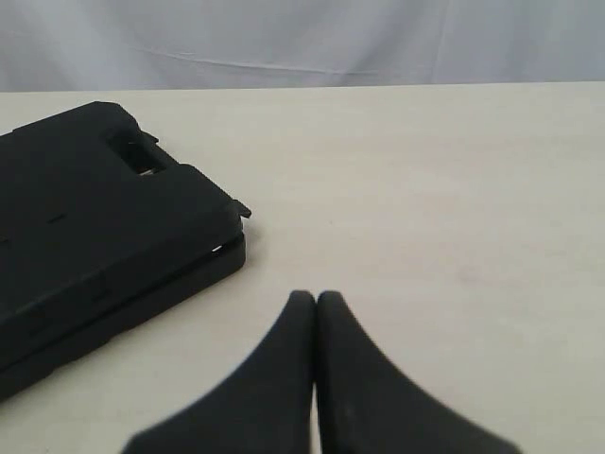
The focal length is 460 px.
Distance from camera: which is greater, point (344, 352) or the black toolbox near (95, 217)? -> The black toolbox near (95, 217) is the more distant one.
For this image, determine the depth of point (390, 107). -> Approximately 22.9 inches.
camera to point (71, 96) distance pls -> Around 26.5 inches.
